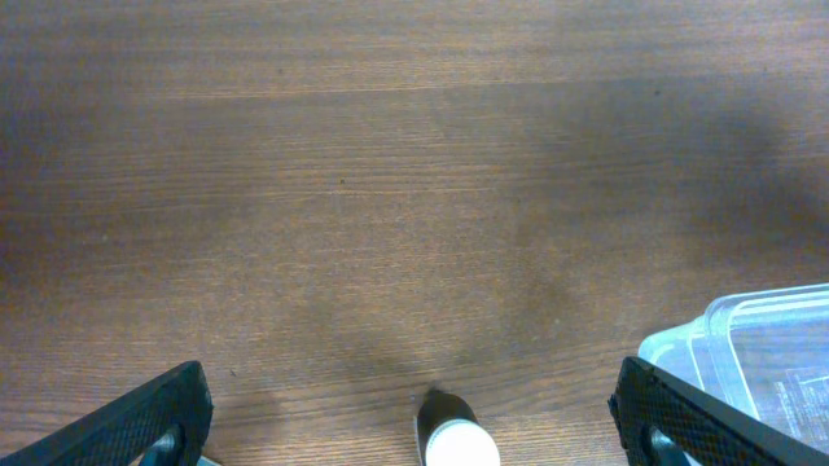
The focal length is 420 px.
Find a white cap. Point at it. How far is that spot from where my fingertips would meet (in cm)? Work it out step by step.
Where the fingertips would meet: pixel (411, 383), depth ≈ 9.5 cm
White cap: pixel (461, 444), depth ≈ 17.6 cm
Forward = object depth - fingertip depth = 17.6 - 9.5 = 8.1 cm
Right of the fingertips ≈ 2.0 cm
Down from the fingertips ≈ 5.5 cm
Total distance = √(forward² + right² + down²) = √(8.1² + 2.0² + 5.5²) = 10.0 cm
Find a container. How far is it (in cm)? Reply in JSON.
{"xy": [746, 354], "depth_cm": 30.1}
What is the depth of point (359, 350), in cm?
29.7
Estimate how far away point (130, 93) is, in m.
0.37
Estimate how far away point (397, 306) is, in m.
0.31
